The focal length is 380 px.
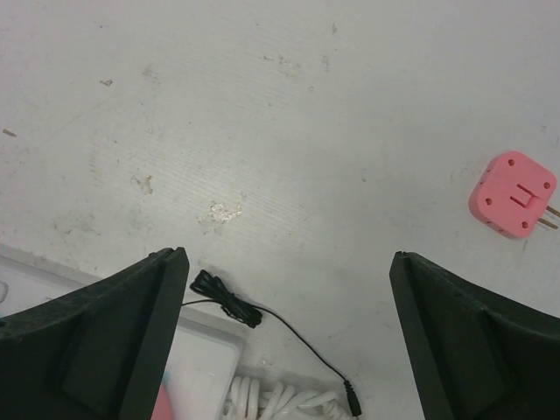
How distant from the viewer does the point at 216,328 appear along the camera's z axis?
314 mm

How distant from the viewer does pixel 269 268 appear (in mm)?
318

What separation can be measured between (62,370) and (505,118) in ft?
1.219

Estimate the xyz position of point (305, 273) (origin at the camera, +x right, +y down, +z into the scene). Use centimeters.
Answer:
(2.2, 5.3, 31.8)

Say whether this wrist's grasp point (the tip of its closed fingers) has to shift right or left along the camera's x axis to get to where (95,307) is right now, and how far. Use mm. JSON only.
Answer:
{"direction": "left", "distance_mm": 45}

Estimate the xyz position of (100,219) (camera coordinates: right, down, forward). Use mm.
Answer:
(-150, 8, 323)

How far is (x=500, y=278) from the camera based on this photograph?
1.036ft

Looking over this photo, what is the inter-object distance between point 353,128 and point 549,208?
7.12 inches

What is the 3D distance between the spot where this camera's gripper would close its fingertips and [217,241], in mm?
180

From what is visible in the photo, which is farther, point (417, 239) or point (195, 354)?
point (417, 239)

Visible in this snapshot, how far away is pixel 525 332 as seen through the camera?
2.63 inches

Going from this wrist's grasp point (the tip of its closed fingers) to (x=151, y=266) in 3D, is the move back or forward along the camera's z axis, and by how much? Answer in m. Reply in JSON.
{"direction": "back", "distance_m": 0.030}

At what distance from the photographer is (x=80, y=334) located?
0.078 metres

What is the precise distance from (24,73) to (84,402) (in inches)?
13.87

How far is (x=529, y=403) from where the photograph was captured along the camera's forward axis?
0.063 metres

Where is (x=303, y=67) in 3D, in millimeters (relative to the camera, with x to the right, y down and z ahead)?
(21, -126, 336)

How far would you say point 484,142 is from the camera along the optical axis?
0.328 metres

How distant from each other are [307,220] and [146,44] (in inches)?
8.32

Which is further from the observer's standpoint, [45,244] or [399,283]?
[45,244]

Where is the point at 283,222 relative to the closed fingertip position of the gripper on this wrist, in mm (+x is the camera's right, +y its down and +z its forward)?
(0, -7, 173)

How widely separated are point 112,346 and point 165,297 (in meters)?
0.037

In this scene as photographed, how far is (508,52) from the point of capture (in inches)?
13.26

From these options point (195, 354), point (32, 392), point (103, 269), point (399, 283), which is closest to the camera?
point (32, 392)

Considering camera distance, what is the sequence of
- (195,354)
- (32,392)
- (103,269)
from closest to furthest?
1. (32,392)
2. (195,354)
3. (103,269)

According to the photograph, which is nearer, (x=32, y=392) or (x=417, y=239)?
(x=32, y=392)

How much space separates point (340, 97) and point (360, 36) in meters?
0.061

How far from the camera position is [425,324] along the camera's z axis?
111mm
